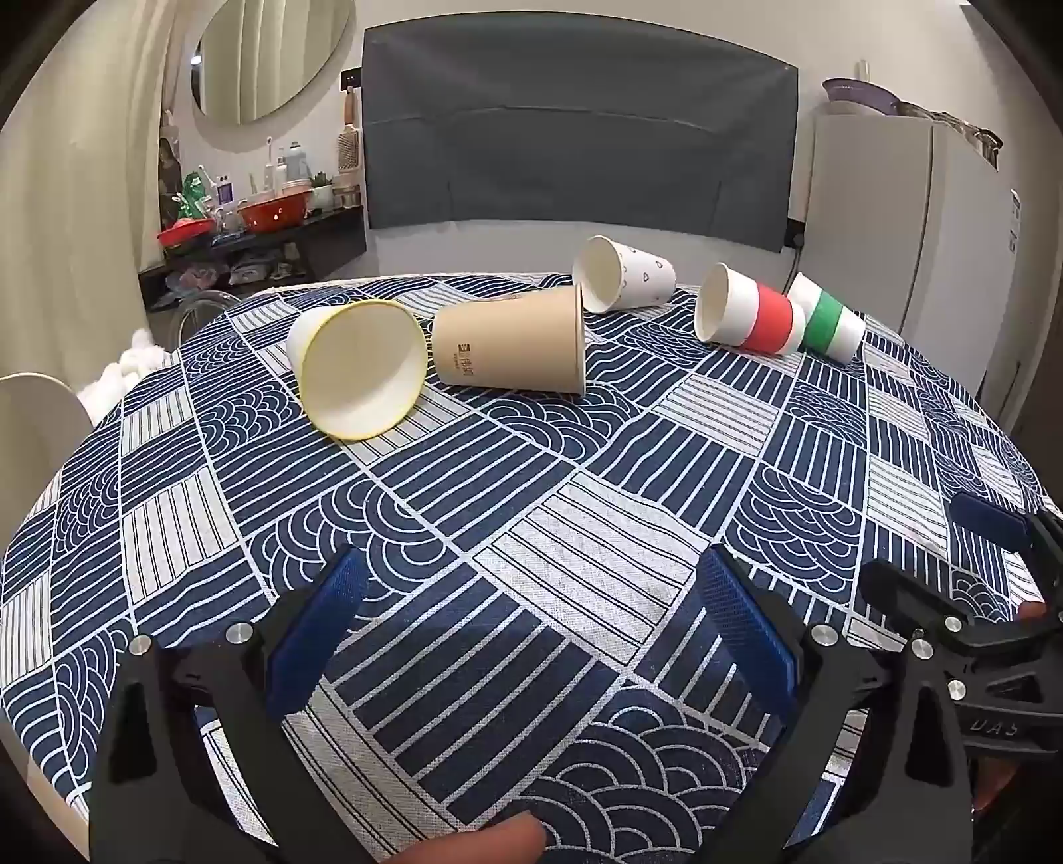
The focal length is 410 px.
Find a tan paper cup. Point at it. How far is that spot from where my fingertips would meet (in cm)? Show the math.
Where the fingertips would meet: at (529, 540), depth ≈ 13.1 cm
Tan paper cup: at (522, 340), depth ≈ 21.7 cm
Forward = object depth − fingertip depth = 21.7 − 13.1 = 8.6 cm
Right of the fingertips ≈ -0.4 cm
Down from the fingertips ≈ -8.5 cm
Distance = √(forward² + right² + down²) = √(8.6² + (-0.4)² + (-8.5)²) = 12.1 cm
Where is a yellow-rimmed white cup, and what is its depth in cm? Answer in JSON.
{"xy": [359, 358], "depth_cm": 20.5}
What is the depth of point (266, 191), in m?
0.815
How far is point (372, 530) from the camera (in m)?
0.163
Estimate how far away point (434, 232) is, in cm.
96.2
